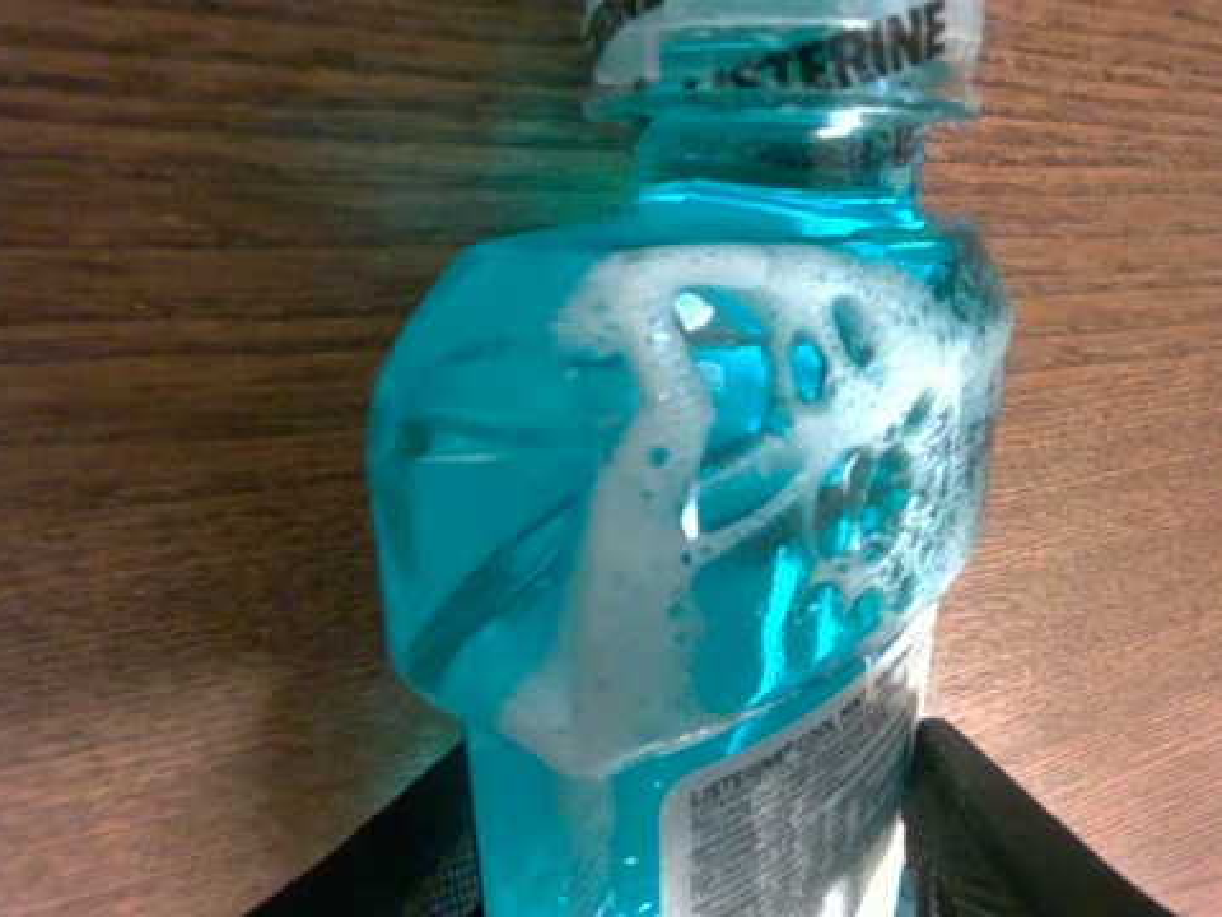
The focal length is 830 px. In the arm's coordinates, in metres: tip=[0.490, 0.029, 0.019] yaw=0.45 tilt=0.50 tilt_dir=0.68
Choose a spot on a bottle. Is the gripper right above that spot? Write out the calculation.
Bottle: pixel (688, 390)
Spot straight below the gripper: (711, 759)
Gap right in the picture ≈ -0.011 m
Gap up in the picture ≈ 0.048 m
Picture right, in the arm's axes = (cos(yaw), sin(yaw)) = (cos(0.45), sin(0.45)) = (0.900, 0.435)
Picture up, in the arm's axes = (-sin(yaw), cos(yaw)) = (-0.435, 0.900)
Move = gap right × picture right + gap up × picture up = -0.011 × (0.900, 0.435) + 0.048 × (-0.435, 0.900) = (-0.031, 0.038) m
Goal = tip + move = (0.490, 0.029) + (-0.031, 0.038) = (0.459, 0.067) m
Length of the move = √((-0.031)² + 0.038²) = 0.049 m
Lined up (within 0.02 m)? 0.049 ≥ 0.02, so no
